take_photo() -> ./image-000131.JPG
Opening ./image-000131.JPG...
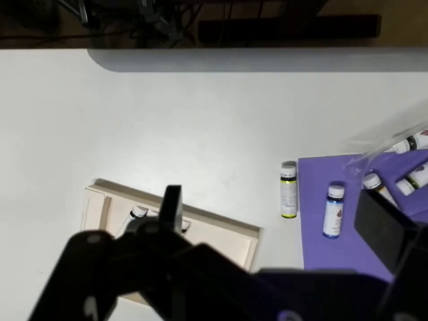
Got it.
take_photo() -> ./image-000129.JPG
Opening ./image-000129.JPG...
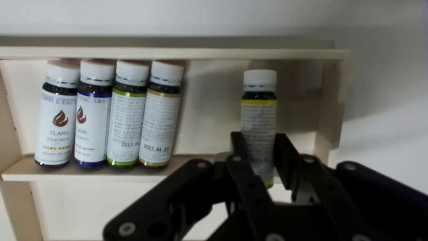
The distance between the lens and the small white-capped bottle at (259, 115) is 15.3 cm.
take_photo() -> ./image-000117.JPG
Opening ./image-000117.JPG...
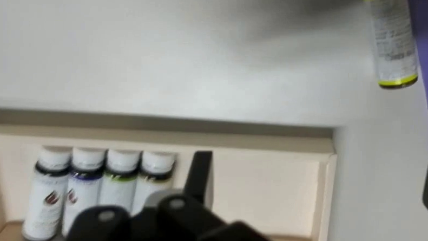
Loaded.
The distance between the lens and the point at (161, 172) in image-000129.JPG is 18.7 cm.
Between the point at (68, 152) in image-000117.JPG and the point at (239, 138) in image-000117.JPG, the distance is 11.7 cm.
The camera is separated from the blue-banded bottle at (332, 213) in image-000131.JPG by 48.3 cm.
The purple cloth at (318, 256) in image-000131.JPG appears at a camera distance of 52.5 cm.
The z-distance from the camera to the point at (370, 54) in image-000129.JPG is 18.0 cm.
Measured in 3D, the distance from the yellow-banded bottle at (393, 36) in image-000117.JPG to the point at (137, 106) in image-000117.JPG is 17.2 cm.
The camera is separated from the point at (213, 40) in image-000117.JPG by 26.0 cm.
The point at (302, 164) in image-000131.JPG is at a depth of 49.6 cm.
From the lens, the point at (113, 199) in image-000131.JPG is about 53.9 cm away.
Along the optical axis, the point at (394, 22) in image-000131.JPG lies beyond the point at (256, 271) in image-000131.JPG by 53.2 cm.
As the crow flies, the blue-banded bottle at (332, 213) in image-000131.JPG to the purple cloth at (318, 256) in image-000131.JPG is 8.7 cm.
